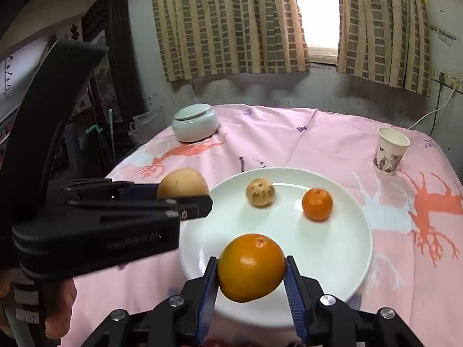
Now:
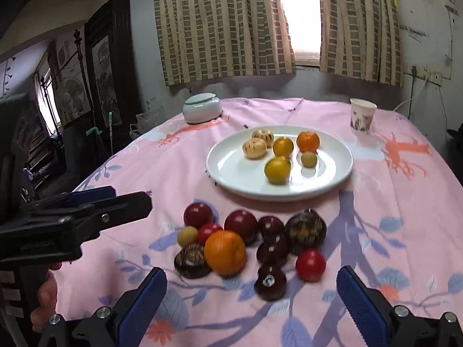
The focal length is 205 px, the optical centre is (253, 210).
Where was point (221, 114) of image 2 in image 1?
[218, 131]
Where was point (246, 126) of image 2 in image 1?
[242, 160]
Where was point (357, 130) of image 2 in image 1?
[382, 170]
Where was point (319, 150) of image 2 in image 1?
[330, 218]
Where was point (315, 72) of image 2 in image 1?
[331, 71]
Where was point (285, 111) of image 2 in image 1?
[293, 130]
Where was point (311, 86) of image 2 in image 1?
[327, 87]
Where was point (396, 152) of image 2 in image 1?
[426, 214]
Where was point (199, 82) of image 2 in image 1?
[202, 78]
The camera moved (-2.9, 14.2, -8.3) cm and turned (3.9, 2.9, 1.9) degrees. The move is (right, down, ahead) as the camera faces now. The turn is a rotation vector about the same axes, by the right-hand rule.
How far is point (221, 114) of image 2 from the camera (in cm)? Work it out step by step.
Same point in image 1: (218, 131)
Lens distortion: too large to triangulate
Estimated depth ≈ 65.5 cm
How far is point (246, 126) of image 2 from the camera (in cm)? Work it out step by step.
Same point in image 1: (242, 160)
Lens distortion: too large to triangulate
Estimated depth ≈ 50.3 cm
